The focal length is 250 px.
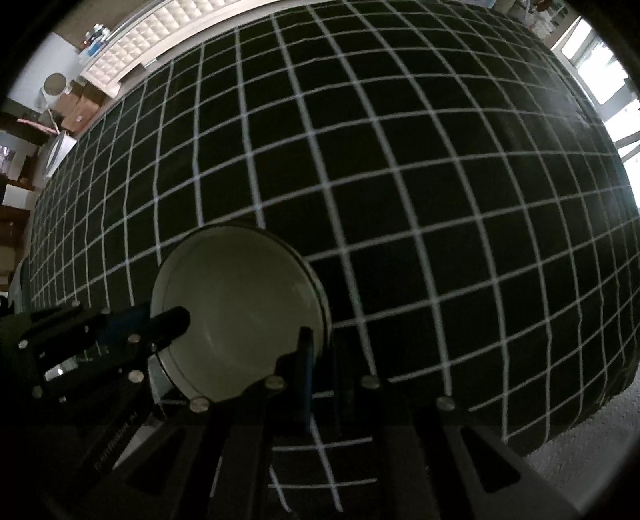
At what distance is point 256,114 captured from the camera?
20.5cm

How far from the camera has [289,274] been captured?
0.14 meters

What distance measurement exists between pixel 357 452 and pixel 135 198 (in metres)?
0.36

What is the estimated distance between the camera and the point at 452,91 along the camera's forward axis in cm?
17.4

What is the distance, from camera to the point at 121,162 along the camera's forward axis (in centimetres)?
24.1

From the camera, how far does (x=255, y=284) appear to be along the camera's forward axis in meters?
0.15

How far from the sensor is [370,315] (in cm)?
17.7

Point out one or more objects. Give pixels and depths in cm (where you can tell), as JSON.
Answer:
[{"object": "white tufted headboard", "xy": [160, 44]}, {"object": "grid cloth", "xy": [400, 180], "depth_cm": 18.0}]

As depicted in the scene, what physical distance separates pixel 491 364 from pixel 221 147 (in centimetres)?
31.9

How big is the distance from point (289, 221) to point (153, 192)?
0.567 ft

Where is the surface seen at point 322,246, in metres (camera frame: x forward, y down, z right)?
(0.186, -0.018, 0.002)

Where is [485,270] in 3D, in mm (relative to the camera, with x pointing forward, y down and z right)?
(165, 0, 133)

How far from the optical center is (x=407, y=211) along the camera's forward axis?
17.9 cm

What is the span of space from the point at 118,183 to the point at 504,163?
45.7cm

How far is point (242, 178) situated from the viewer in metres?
0.20
